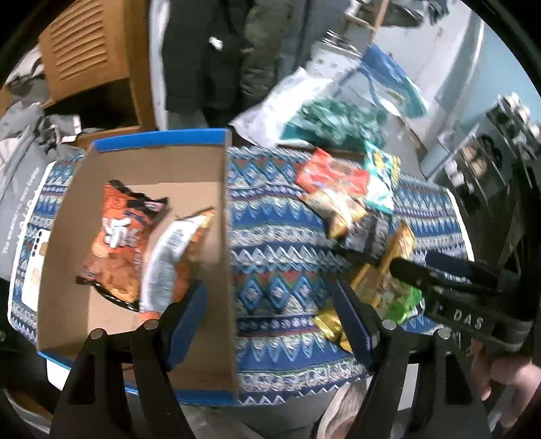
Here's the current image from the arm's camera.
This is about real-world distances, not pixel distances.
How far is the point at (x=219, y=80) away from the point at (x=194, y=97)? 8 centimeters
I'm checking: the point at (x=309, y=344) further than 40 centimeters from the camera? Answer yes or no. no
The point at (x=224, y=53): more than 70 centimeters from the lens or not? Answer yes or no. no
